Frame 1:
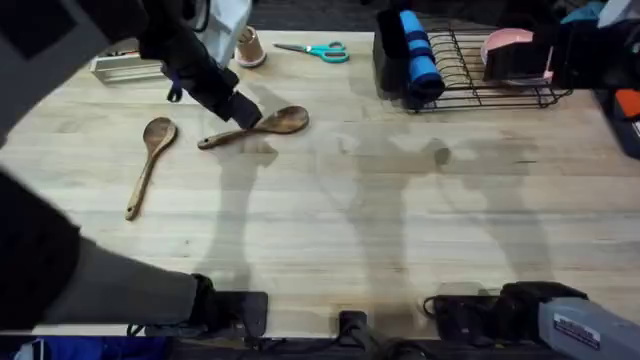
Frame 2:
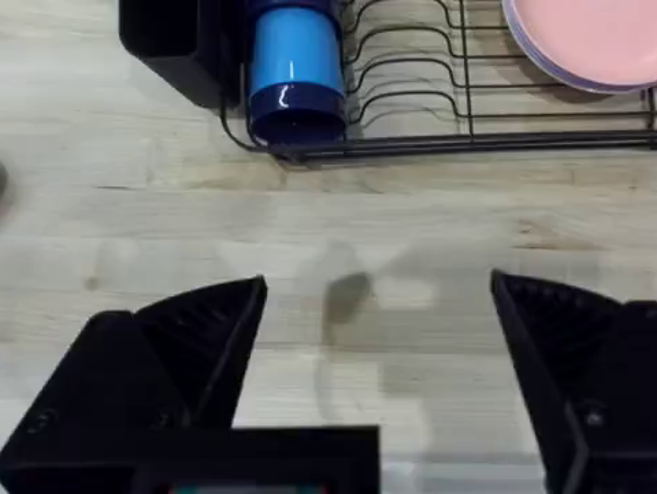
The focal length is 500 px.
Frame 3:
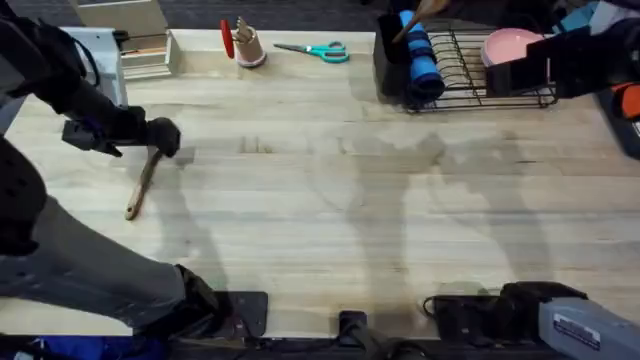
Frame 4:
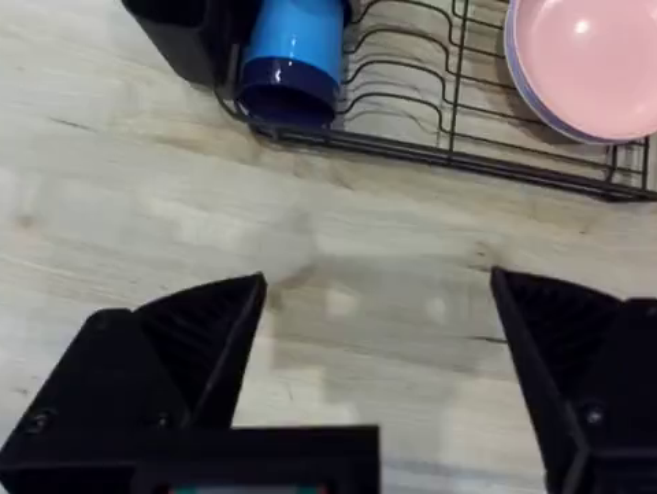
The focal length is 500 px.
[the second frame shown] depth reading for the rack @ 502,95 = 0.429 metres.
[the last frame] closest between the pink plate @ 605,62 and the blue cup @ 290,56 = The blue cup.
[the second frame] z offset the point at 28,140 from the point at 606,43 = 0.088 metres.
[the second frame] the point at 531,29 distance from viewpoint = 0.382 metres.
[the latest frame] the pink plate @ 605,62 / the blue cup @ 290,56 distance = 0.279 metres.
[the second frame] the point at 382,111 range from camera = 0.438 metres.
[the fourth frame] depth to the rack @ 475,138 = 0.441 metres.
